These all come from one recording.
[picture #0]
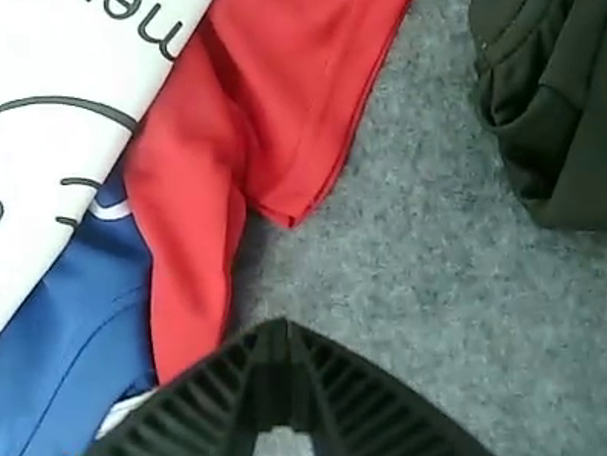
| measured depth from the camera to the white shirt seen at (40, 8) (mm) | 228 |
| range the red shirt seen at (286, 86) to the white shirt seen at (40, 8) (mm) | 84 |
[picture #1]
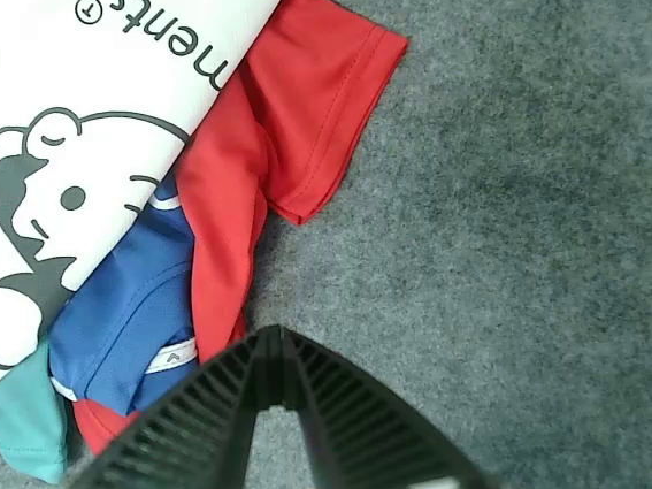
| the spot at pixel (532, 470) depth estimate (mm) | 248 |
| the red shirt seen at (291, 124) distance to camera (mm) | 243 |
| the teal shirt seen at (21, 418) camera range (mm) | 252 |
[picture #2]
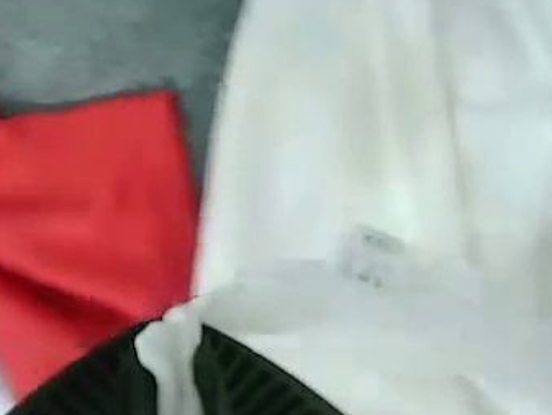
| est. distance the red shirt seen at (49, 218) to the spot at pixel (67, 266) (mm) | 16 |
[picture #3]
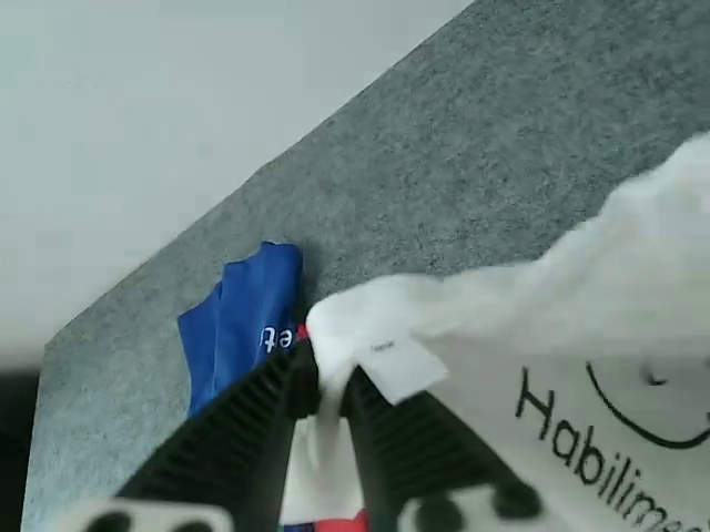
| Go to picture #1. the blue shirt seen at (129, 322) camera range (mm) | 225 |
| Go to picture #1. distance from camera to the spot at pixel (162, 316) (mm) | 226 |
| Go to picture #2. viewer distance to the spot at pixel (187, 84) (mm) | 227 |
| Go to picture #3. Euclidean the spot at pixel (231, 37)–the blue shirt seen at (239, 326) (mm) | 251 |
